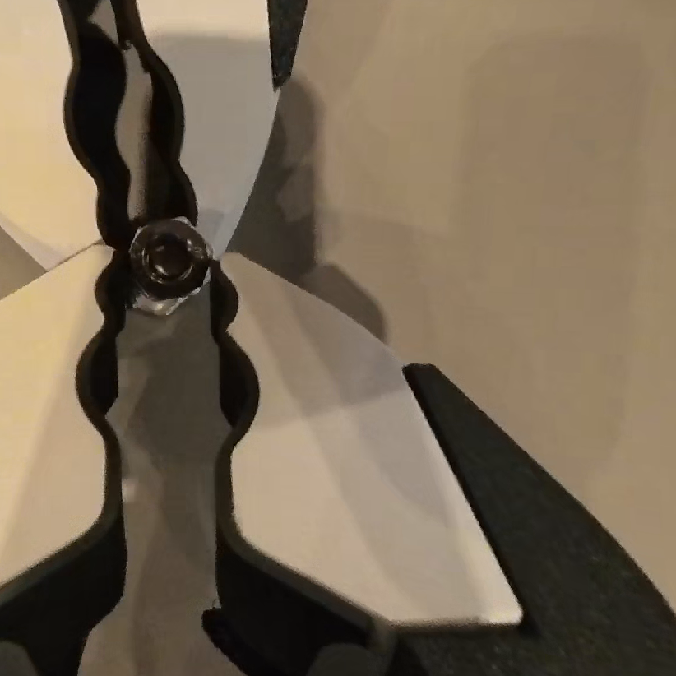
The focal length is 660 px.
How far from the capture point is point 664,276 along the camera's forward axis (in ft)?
0.748

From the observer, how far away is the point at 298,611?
7.0 cm

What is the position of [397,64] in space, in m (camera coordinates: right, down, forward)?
(0.014, -0.082, 0.205)

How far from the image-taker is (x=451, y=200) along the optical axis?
0.678 feet

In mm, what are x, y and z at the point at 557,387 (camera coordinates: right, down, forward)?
(57, 14, 212)

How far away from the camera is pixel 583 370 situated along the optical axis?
0.215 m

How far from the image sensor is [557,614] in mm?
71

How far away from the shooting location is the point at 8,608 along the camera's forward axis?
0.058 meters

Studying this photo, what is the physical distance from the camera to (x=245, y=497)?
0.244 feet

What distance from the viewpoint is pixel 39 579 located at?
0.061 metres

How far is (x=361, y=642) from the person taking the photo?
6.6cm
